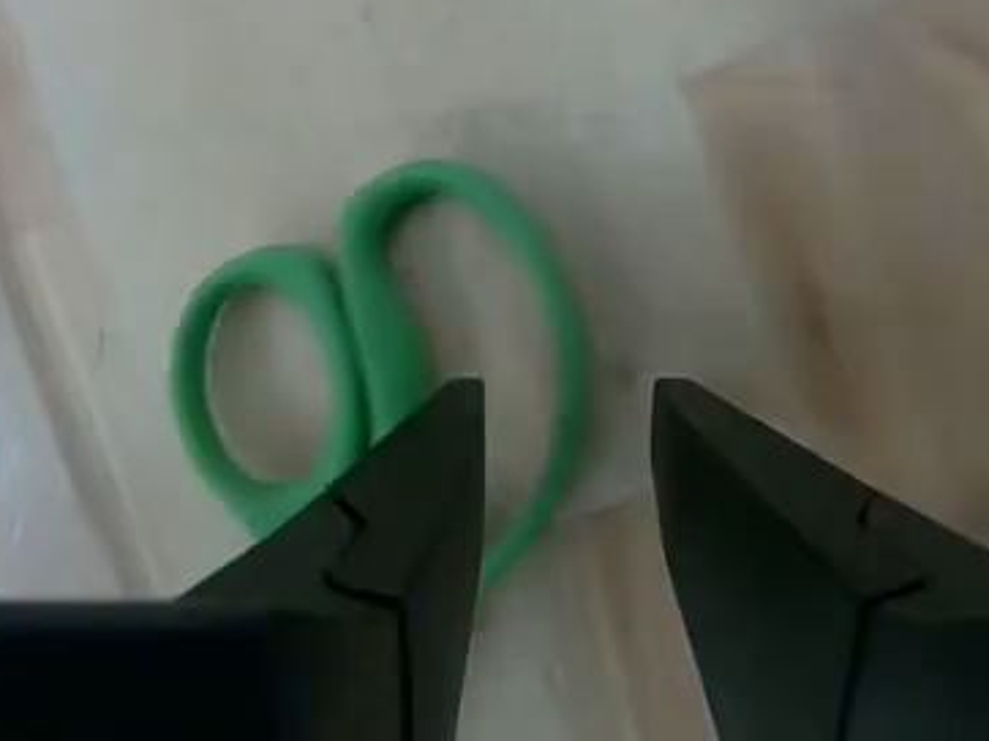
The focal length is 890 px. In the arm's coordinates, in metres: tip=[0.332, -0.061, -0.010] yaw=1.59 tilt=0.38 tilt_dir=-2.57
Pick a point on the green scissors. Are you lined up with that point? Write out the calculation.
Green scissors: at (350, 301)
Going straight down, the gripper lands at: (579, 406)
Error right in the picture ≈ -0.031 m
Error up in the picture ≈ 0.014 m
Picture right, in the arm's axes = (cos(yaw), sin(yaw)) = (cos(1.59), sin(1.59)) = (-0.019, 1.000)
Picture up, in the arm's axes = (-sin(yaw), cos(yaw)) = (-1.000, -0.019)
Move = error right × picture right + error up × picture up = -0.031 × (-0.019, 1.000) + 0.014 × (-1.000, -0.019) = (-0.013, -0.031) m
Goal = tip + move = (0.332, -0.061) + (-0.013, -0.031) = (0.319, -0.092) m
Length of the move = √((-0.013)² + (-0.031)²) = 0.034 m
Lined up (within 0.02 m)? 0.034 ≥ 0.02, so no
